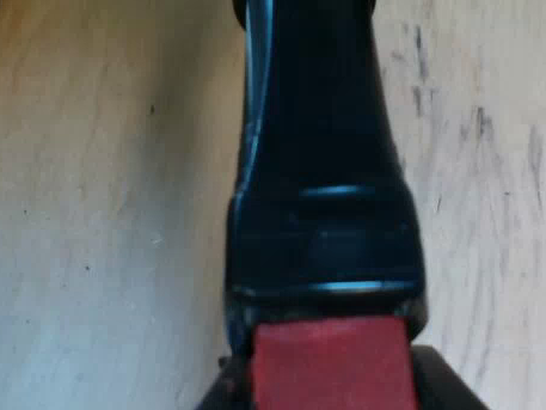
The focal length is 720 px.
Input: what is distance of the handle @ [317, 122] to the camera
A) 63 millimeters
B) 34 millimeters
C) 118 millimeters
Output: C
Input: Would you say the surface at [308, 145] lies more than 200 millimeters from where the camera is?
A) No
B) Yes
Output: A
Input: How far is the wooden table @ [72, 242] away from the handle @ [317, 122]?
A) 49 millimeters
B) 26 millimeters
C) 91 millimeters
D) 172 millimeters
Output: D
